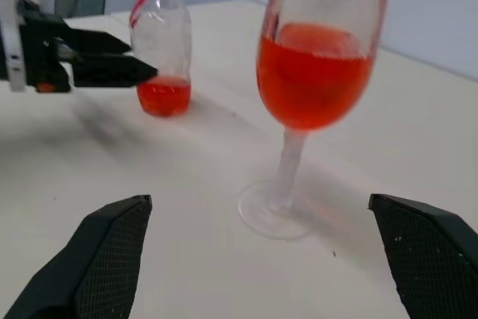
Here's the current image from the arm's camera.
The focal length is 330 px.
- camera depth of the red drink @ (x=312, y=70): 167 millimetres.
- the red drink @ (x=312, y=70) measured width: 60 millimetres.
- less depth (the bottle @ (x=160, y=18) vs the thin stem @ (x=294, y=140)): The thin stem.
